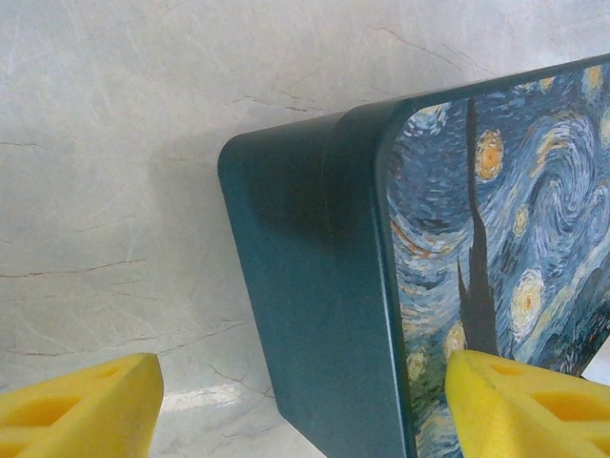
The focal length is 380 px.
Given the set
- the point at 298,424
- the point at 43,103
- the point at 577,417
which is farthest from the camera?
the point at 298,424

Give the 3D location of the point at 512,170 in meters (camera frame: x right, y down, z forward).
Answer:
(0.058, -0.016, 0.101)

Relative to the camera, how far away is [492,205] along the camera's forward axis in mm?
97

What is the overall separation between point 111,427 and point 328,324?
0.177 feet

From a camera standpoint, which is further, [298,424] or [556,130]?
[298,424]

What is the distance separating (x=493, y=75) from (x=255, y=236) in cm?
20.1

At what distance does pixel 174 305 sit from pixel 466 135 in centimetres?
10.4

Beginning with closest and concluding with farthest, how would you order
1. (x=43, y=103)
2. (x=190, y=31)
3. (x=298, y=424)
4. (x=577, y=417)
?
(x=577, y=417)
(x=43, y=103)
(x=190, y=31)
(x=298, y=424)

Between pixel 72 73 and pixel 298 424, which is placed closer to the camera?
pixel 72 73

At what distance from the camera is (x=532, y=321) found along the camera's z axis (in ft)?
0.400

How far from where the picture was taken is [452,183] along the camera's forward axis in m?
0.085

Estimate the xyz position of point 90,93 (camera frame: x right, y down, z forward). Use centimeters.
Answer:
(-6.0, -3.9, 10.6)

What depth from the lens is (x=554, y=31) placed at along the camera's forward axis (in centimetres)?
27.4

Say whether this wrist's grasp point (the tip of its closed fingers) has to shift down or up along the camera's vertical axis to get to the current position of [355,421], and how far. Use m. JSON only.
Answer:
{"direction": "down", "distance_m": 0.019}

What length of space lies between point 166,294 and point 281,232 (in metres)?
0.050

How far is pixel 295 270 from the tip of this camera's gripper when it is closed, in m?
0.027

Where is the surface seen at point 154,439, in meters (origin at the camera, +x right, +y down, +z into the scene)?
(-0.051, 0.073, 0.130)

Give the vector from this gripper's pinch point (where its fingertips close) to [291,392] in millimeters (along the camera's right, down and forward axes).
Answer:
(-4, 26, 48)

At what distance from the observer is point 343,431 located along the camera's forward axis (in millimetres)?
114

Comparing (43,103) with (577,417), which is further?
(43,103)

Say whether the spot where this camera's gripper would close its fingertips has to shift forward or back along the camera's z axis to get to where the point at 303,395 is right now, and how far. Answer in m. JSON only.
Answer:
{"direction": "forward", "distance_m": 0.038}

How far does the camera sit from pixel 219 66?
0.127 meters

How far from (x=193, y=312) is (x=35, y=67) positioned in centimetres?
8.6

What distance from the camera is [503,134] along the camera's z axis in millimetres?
95

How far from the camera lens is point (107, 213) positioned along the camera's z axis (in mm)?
112

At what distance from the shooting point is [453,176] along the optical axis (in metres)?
0.085

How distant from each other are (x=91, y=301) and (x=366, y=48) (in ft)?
0.487
